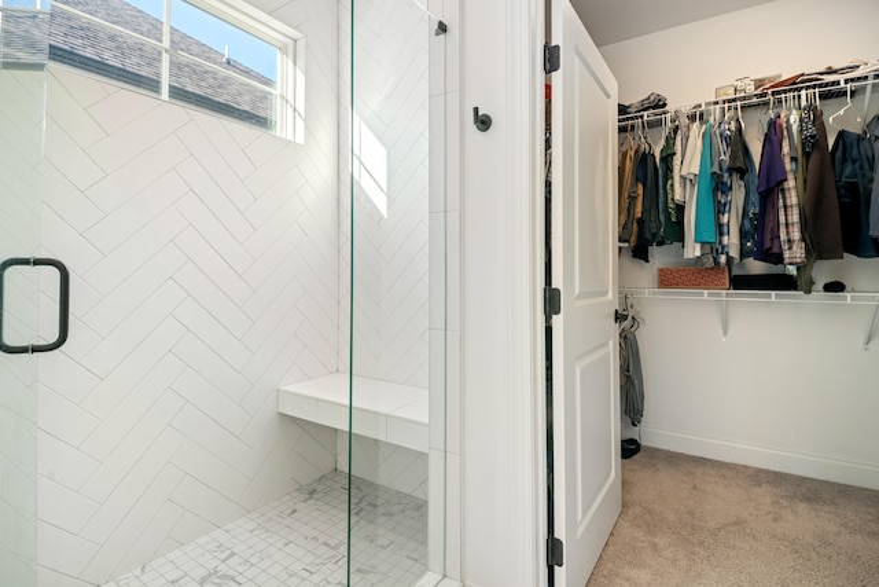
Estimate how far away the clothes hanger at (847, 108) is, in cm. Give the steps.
Edges: (848, 84), (848, 127)
Actual size: about 22.1 cm
Size in the image = 127 - 84 = 43 px
Focal length: about 430 px
Depth = focal length * actual size / size in the image = 430 * 22.1 / 43 = 221.0 cm
